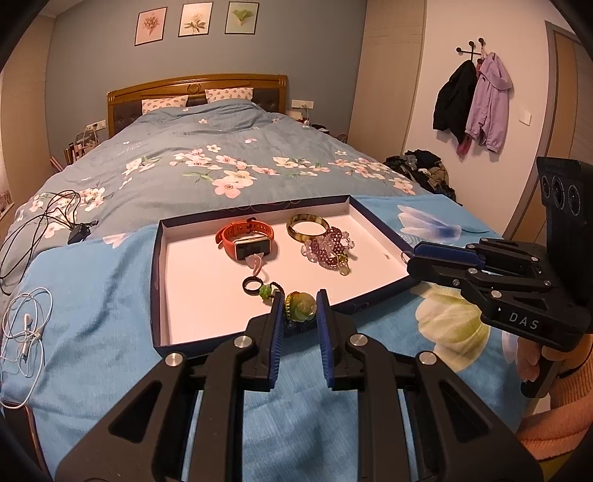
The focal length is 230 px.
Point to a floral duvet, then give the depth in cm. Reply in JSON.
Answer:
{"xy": [222, 156], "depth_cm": 76.6}

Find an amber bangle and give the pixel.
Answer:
[308,224]

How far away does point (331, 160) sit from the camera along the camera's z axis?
3.148ft

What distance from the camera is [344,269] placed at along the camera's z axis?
27.0cm

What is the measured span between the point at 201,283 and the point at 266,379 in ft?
0.61

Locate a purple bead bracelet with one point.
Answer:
(330, 248)

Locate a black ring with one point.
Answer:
[252,286]

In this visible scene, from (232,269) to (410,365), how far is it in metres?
0.22

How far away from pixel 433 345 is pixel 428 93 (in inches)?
79.90

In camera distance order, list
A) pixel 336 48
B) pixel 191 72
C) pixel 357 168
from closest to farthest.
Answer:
pixel 357 168 → pixel 191 72 → pixel 336 48

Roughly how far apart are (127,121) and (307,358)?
2.33m

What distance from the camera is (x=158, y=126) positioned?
1.22 meters

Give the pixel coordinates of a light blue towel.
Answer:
(93,297)

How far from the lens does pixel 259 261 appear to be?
25.2cm

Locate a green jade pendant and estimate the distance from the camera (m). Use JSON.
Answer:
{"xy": [302, 306], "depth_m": 0.119}

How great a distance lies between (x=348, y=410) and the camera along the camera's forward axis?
138 millimetres

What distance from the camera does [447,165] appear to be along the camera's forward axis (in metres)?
1.45

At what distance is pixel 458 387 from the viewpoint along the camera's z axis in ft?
0.15

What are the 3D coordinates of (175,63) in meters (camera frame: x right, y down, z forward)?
(-1.139, -1.618, 1.402)

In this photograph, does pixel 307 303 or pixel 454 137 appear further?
pixel 454 137

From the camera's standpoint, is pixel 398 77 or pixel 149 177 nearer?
pixel 149 177

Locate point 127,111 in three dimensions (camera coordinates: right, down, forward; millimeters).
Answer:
(-1566, -1163, 1383)

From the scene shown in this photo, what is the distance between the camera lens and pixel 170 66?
1.39m
